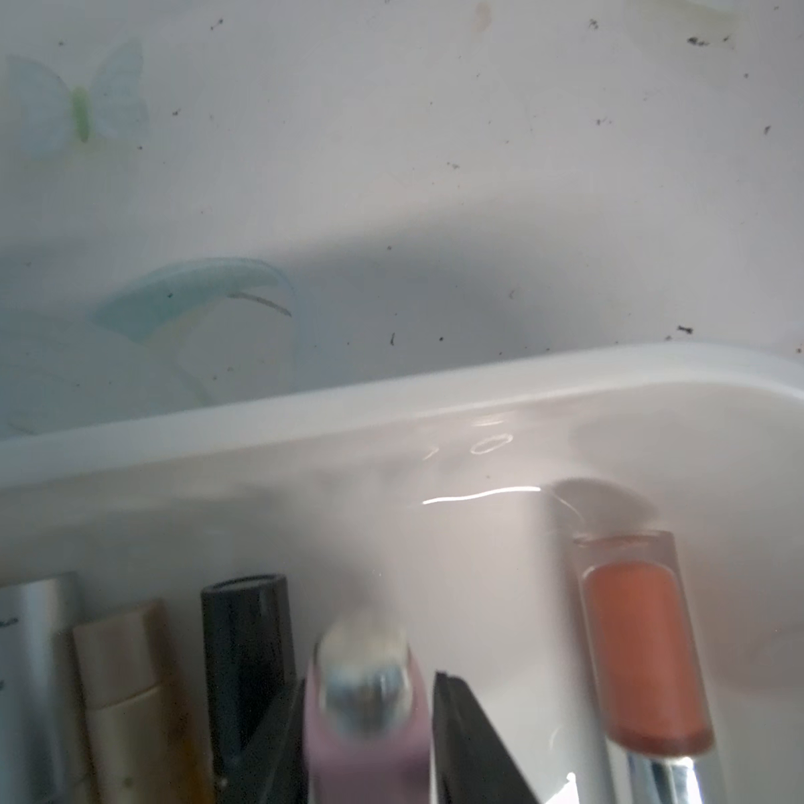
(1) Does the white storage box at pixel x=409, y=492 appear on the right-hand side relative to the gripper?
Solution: yep
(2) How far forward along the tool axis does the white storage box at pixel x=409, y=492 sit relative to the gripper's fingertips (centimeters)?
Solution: Around 3.9 centimeters to go.
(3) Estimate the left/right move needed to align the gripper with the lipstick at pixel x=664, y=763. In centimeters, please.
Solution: Probably 6.6 centimeters right.
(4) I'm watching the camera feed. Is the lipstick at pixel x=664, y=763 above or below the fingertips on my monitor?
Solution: In the image, the lipstick at pixel x=664, y=763 is below the fingertips.
